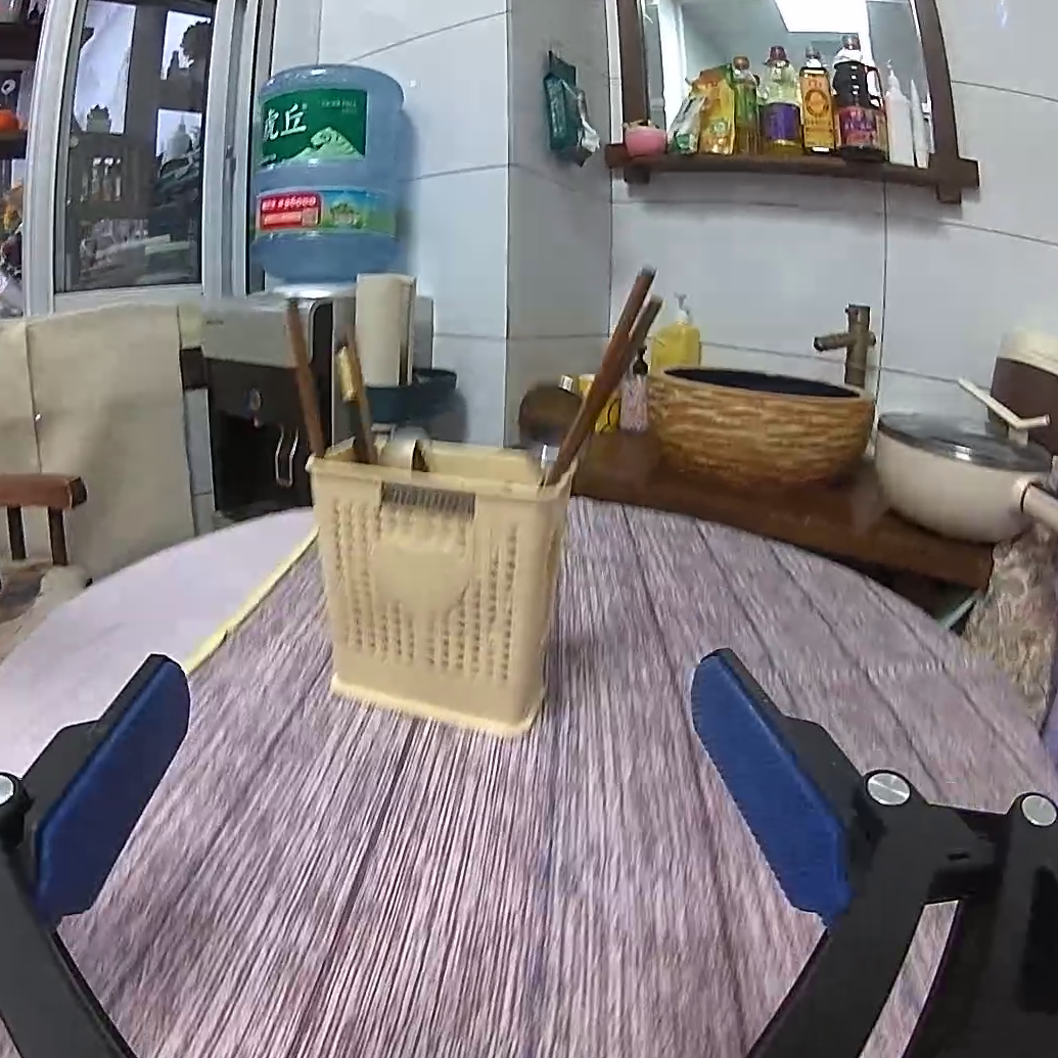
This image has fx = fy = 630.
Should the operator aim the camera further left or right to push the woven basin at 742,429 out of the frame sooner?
left
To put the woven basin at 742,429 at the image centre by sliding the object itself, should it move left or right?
left
